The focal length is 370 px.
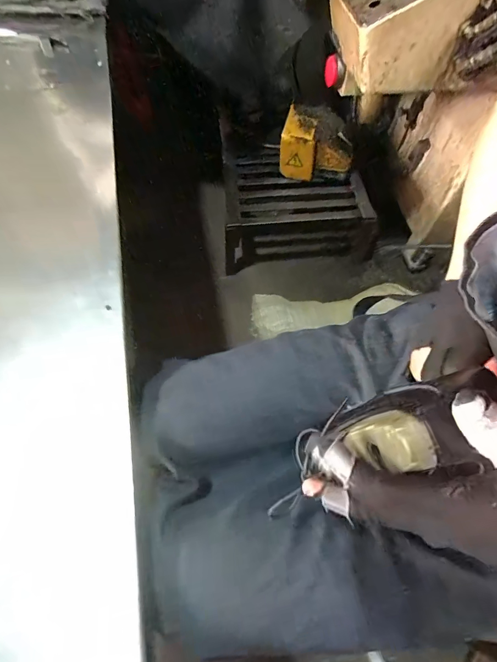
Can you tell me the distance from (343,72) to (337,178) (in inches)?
13.03

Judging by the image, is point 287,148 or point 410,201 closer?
point 287,148

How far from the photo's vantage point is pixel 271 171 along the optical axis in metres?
1.203

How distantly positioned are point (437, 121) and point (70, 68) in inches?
38.53

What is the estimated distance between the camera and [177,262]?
1275 mm

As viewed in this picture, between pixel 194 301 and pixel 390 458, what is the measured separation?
1.130m

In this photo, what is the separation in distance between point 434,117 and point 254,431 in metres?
1.141

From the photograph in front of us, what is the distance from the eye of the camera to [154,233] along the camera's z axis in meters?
1.199

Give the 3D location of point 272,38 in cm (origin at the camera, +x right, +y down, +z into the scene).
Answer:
(6.4, -77.2, 91.8)

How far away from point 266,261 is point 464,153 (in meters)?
0.666

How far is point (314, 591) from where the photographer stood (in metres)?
0.338

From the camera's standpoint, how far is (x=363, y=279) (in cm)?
132.1

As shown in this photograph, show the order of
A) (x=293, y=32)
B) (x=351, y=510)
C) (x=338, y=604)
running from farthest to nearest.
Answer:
(x=293, y=32), (x=338, y=604), (x=351, y=510)

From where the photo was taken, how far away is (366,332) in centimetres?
46.1

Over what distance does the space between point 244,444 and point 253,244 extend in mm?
953

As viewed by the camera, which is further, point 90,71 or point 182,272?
point 182,272

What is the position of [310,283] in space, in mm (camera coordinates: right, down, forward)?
(230, -180, 1351)

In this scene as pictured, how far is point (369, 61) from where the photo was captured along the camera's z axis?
0.666m

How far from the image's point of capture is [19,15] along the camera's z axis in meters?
0.707

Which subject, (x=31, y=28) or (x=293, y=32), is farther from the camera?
(x=293, y=32)

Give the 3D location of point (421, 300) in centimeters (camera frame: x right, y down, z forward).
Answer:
(23.3, -4.2, 49.4)

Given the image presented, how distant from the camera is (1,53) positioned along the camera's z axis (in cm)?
66.7

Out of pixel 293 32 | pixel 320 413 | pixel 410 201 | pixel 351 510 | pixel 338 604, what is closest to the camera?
pixel 351 510
